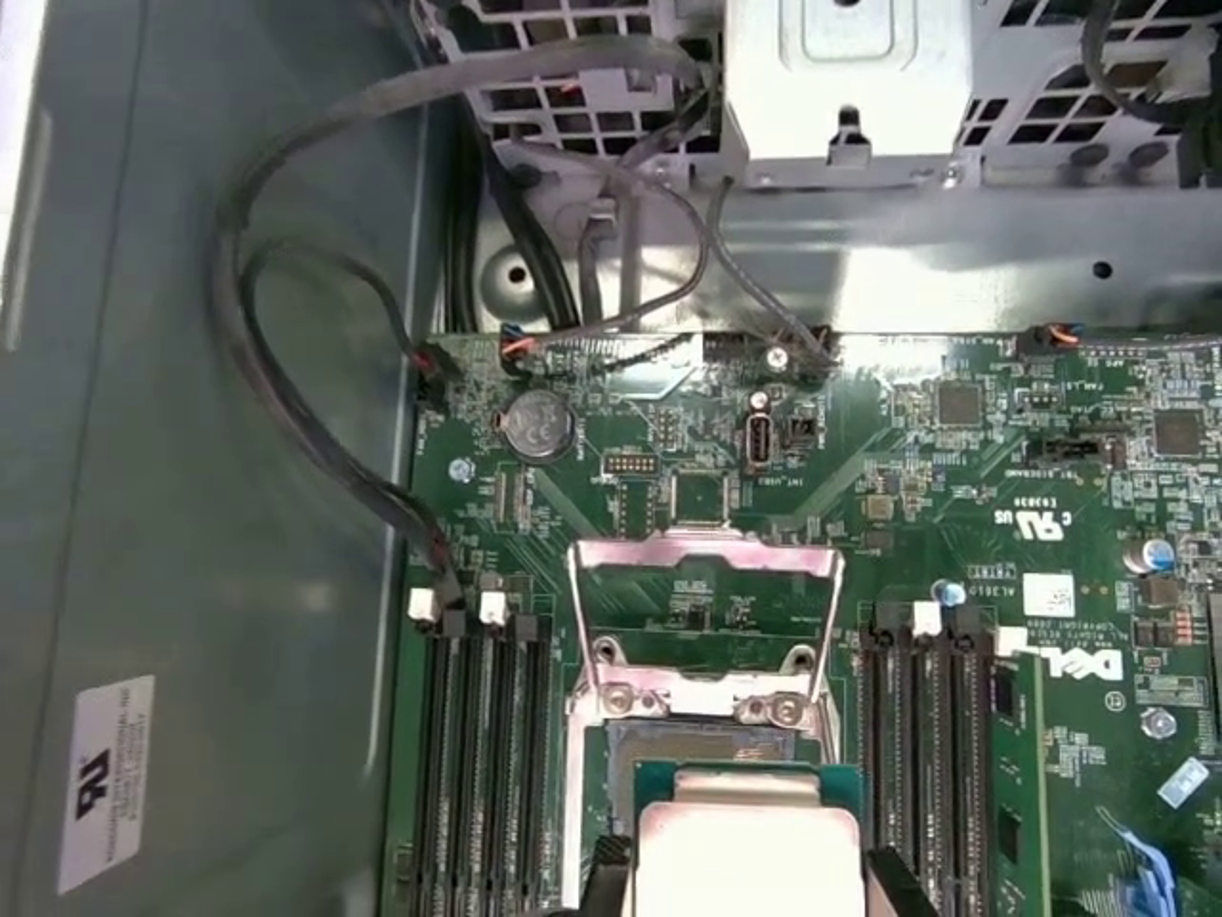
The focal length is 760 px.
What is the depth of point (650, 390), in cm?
22.9
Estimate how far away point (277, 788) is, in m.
0.170
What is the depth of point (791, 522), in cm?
21.9
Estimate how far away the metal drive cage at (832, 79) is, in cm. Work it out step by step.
Physical span ≈ 4.7 cm
Endpoints: (726, 79), (970, 79)
Span in pixels = 970 - 726 = 244 px
Distance = focal length * physical span / span in pixels = 760 * 4.7 / 244 = 14.6 cm
